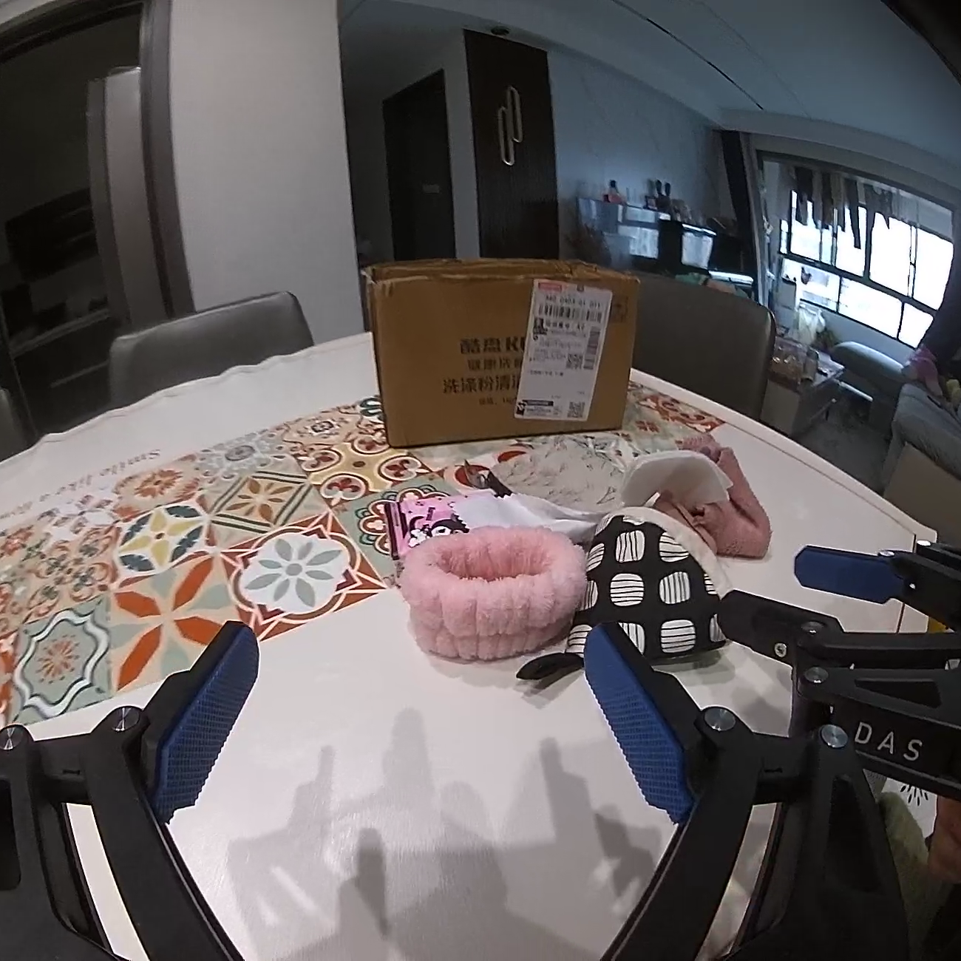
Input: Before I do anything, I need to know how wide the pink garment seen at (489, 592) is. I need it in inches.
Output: My estimate is 3.3 in.
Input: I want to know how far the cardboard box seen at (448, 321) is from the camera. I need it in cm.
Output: Approximately 34.0 cm.
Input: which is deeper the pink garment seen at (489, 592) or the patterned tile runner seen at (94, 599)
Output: The patterned tile runner is farther.
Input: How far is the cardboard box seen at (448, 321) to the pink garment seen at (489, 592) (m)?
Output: I get 0.235 m.
